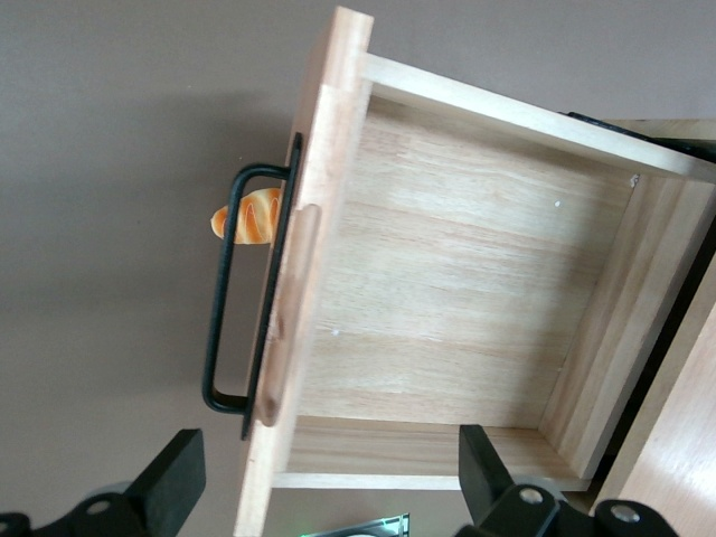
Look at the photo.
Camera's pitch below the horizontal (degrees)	68°
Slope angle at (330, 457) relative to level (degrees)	89°
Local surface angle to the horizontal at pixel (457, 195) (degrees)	1°
